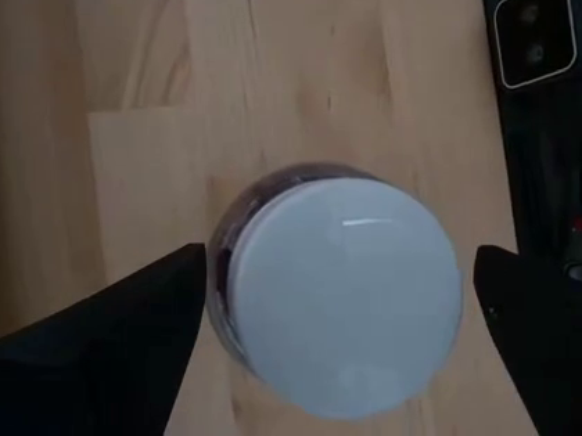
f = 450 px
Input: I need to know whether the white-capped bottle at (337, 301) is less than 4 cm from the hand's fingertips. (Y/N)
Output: Y.
